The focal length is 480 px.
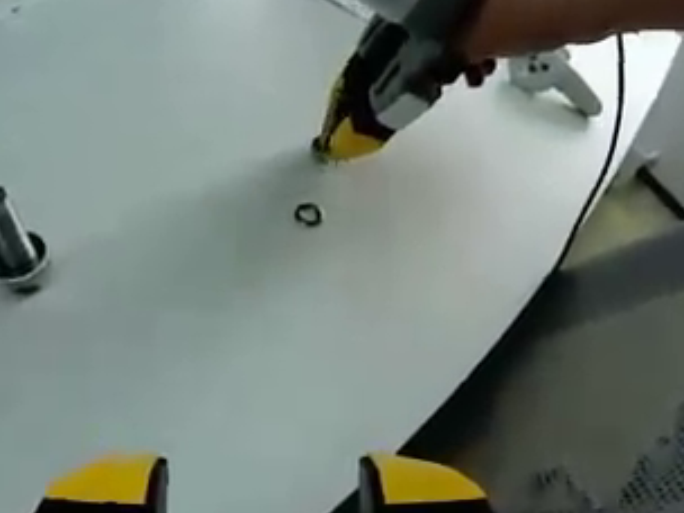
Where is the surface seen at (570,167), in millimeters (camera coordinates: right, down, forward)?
(242, -89, 453)

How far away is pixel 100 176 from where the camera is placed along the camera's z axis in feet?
0.979

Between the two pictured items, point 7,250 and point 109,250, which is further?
point 109,250

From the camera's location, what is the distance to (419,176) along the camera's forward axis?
0.375 meters

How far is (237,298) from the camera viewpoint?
0.272 m

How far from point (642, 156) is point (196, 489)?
2385mm

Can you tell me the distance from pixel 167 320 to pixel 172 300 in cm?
1.3

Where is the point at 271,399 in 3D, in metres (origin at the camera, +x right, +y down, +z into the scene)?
(-0.036, 0.075, 0.242)

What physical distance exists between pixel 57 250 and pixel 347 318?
18.4cm

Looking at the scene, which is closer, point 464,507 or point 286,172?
point 464,507

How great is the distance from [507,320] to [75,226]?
294mm

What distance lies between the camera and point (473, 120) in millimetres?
451

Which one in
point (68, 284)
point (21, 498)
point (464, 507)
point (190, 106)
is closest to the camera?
point (464, 507)

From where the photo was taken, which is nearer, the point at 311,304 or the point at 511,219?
the point at 311,304

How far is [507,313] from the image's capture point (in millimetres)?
315

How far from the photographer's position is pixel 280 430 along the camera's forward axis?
9.17 inches

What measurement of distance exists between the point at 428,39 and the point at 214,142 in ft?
0.589

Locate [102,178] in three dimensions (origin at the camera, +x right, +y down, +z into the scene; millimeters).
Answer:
(-164, -54, 298)

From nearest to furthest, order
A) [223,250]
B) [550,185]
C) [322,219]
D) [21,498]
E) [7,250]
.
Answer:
[21,498] < [7,250] < [223,250] < [322,219] < [550,185]

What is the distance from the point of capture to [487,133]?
0.442 meters

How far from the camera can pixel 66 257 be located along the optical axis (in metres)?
0.256

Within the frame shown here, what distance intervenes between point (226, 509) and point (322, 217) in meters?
0.197

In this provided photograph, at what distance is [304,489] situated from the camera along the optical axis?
0.218 meters
